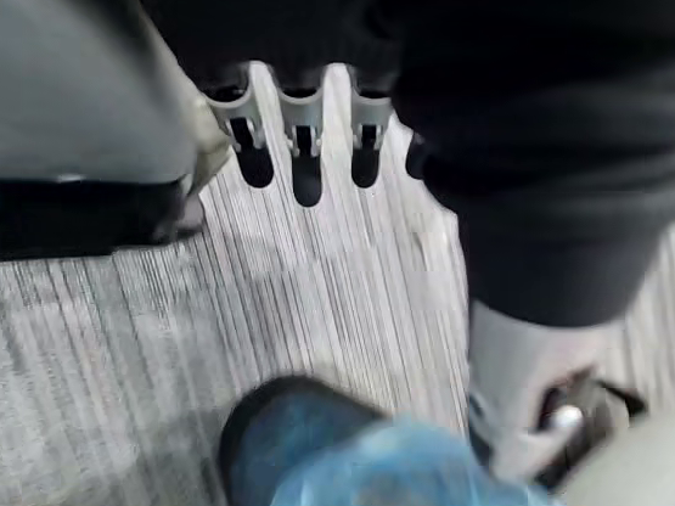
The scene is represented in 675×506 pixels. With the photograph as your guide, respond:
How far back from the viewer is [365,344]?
527mm

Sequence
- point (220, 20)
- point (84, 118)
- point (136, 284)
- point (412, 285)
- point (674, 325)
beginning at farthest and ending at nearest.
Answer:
point (674, 325), point (412, 285), point (136, 284), point (84, 118), point (220, 20)

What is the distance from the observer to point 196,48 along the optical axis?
77 mm

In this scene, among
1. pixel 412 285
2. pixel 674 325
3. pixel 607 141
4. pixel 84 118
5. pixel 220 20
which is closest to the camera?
pixel 607 141

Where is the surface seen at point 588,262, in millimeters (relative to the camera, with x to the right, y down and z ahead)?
(35, 1, 50)

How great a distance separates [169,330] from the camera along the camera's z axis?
0.43 m

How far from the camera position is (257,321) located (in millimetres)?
468

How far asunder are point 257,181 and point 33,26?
0.395 ft

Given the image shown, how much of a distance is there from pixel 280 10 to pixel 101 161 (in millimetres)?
87

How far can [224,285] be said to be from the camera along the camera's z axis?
1.494 ft

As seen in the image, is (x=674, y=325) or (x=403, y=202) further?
(x=674, y=325)

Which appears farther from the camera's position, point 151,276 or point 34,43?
point 151,276

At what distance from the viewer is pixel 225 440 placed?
436 millimetres

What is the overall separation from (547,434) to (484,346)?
23 millimetres

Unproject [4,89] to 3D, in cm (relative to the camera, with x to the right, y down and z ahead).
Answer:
(-6.8, -3.3, 7.6)

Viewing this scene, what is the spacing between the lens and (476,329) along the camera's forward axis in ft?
0.23

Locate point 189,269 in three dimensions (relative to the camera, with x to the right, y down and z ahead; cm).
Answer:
(-17.6, 1.9, 44.0)

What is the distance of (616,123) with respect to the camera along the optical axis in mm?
41

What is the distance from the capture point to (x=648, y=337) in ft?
2.82

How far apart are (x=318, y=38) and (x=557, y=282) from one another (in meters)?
0.06

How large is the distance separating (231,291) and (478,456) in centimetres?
40.6

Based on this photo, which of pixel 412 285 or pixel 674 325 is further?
pixel 674 325

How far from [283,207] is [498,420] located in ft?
1.45
